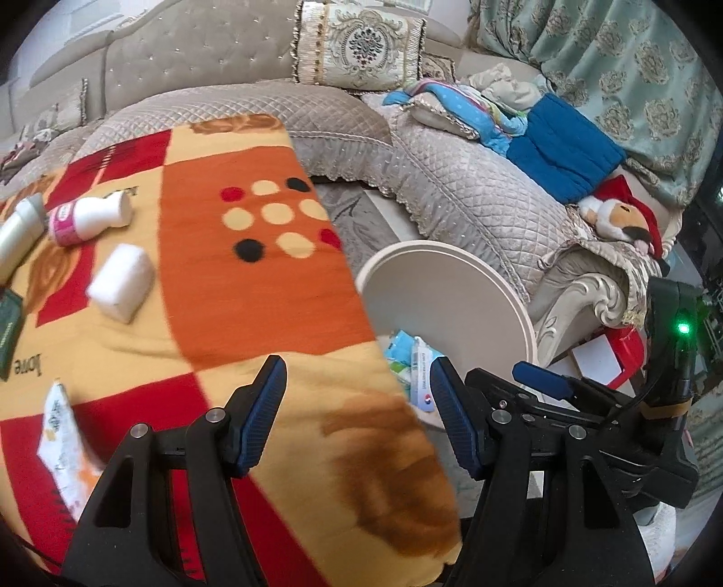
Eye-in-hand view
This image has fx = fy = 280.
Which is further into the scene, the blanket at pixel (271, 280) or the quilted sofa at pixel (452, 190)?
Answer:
quilted sofa
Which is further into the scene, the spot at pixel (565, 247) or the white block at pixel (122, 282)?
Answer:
spot at pixel (565, 247)
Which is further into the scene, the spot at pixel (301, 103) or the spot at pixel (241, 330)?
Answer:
spot at pixel (301, 103)
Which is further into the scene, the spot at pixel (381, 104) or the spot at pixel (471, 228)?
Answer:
spot at pixel (381, 104)
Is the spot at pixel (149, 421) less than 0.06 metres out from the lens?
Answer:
No.
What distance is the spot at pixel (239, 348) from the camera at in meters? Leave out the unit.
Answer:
0.177
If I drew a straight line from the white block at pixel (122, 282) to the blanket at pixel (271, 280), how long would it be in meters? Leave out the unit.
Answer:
0.126
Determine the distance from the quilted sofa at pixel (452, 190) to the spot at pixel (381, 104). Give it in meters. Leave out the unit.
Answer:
0.715
